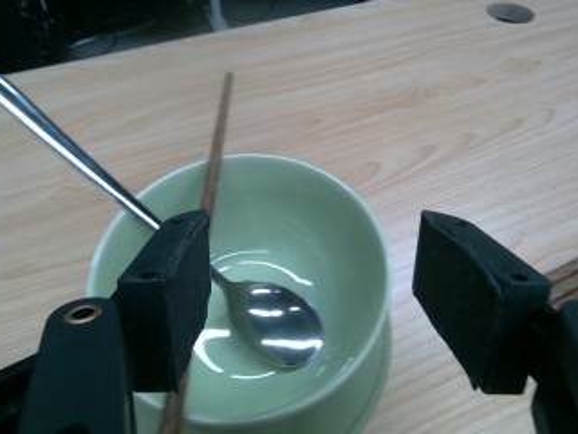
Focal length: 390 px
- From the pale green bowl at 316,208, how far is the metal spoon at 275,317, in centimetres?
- About 5.6 centimetres
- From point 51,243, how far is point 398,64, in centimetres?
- About 33.0 centimetres
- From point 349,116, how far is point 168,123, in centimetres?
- About 14.9 centimetres
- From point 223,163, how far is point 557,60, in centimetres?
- About 36.4 centimetres
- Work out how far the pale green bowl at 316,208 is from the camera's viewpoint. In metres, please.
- About 0.196 metres
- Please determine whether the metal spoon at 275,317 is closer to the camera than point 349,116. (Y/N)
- Y
